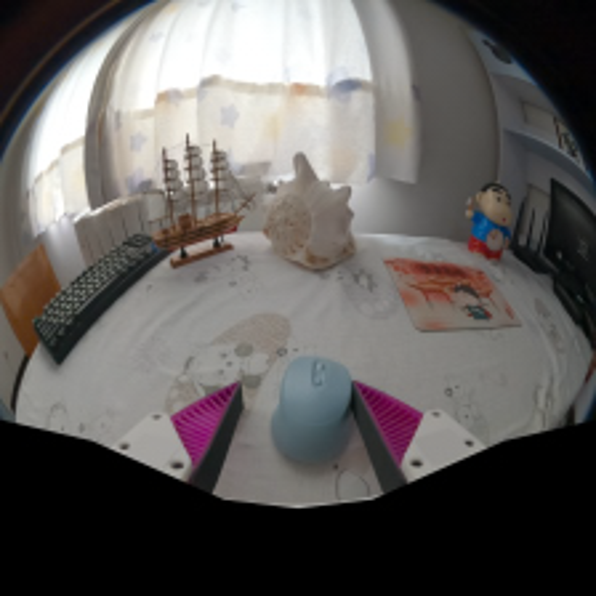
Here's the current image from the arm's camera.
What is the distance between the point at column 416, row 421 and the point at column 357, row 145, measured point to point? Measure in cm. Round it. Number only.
60
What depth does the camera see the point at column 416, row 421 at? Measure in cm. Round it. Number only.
9
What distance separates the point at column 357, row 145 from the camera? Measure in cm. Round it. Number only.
48
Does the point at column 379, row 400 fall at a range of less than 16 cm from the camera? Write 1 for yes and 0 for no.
1
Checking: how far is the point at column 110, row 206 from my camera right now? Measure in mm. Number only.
515
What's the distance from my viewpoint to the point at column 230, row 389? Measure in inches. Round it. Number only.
5
